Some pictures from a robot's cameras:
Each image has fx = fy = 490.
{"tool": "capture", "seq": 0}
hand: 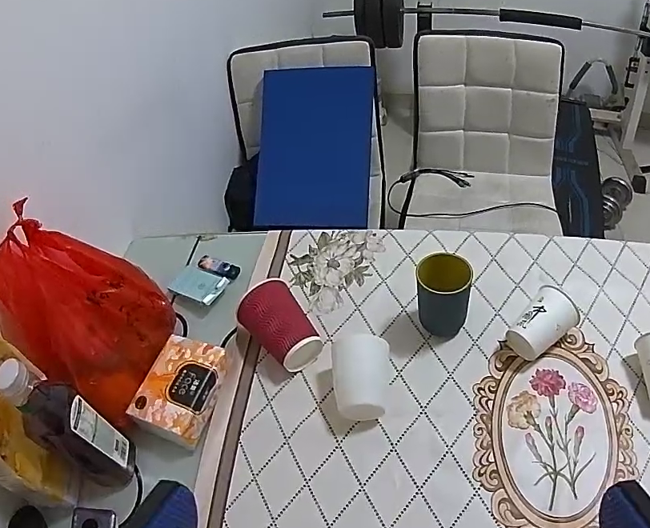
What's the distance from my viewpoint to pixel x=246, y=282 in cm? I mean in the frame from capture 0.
78.6

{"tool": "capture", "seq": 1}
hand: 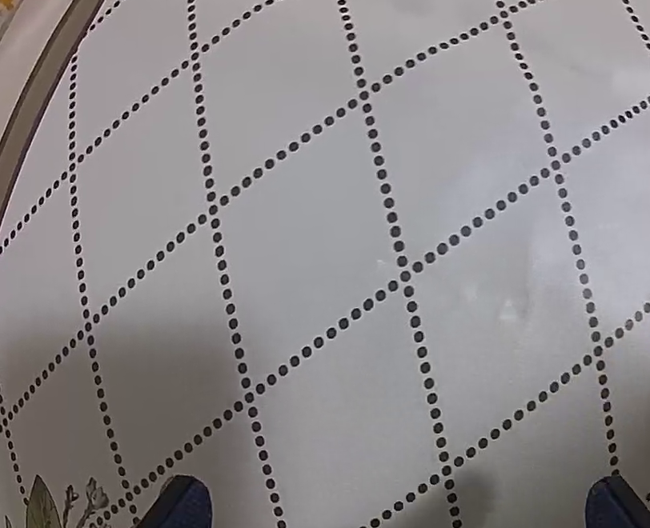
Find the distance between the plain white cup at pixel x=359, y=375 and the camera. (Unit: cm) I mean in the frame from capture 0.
57.8

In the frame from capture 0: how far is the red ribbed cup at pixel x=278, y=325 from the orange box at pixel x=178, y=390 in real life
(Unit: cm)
15.9

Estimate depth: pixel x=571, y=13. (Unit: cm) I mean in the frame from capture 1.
24.2

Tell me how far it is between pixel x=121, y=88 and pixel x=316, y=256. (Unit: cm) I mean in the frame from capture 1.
17.0

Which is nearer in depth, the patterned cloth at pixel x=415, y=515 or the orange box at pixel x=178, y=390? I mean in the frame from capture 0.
patterned cloth

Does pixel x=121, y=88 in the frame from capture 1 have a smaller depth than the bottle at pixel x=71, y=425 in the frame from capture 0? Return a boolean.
True

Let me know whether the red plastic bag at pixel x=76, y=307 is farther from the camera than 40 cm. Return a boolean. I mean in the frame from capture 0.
True

